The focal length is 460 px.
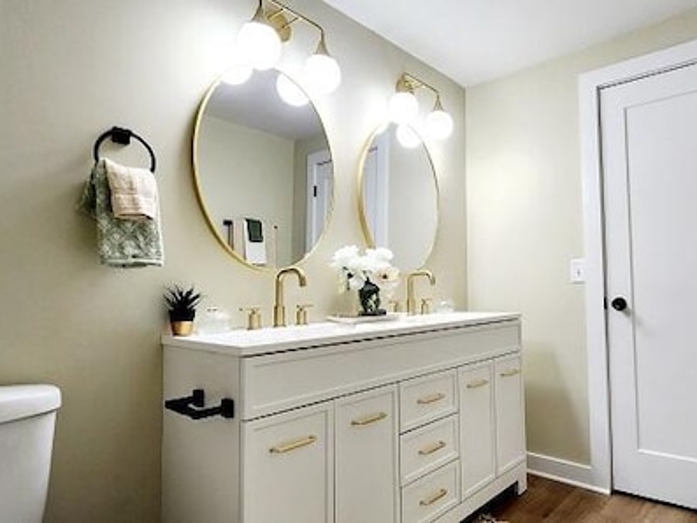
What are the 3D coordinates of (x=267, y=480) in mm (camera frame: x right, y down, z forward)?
(-210, 604, 1343)

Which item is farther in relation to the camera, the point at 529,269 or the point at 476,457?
the point at 529,269

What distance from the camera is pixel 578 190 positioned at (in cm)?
231

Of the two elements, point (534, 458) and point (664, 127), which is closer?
point (664, 127)

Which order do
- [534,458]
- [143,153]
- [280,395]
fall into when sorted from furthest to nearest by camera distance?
1. [534,458]
2. [143,153]
3. [280,395]

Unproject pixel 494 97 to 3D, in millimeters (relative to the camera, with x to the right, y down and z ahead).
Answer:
(910, -1019, 2747)

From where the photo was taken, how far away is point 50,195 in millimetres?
1490

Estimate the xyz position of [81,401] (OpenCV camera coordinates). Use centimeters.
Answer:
(-75, 40, 151)

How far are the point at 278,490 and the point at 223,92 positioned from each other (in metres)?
1.39

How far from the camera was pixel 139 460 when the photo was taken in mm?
1601

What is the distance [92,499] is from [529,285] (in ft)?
6.90

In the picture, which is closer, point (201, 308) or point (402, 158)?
point (201, 308)

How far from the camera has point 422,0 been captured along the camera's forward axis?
2075 mm

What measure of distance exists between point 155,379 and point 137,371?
65 millimetres

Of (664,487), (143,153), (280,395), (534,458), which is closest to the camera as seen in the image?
(280,395)

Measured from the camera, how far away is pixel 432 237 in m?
2.61

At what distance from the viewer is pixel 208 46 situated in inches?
71.8

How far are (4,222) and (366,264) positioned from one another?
1.15 m

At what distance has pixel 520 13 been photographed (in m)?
2.08

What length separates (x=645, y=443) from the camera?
2034mm

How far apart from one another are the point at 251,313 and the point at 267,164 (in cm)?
60

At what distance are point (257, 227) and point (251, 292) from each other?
0.25 meters

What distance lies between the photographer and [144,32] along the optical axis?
1676mm
